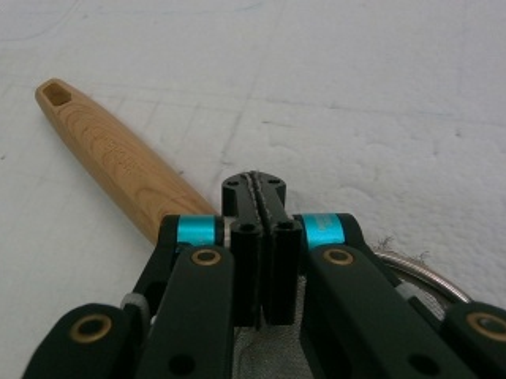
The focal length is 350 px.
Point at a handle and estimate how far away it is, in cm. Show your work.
Pixel: (109, 153)
Edges: (98, 181), (138, 138)
Size in the image = √((138 − 98)² + (181 − 138)²) = 59 px
Real size ≈ 2.2 cm
Distance from the camera = focal length × real size / size in the image = 350 × 2.2 / 59 = 13.1 cm
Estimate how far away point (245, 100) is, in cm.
14.2
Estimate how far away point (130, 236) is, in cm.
12.7
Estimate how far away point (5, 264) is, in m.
0.135
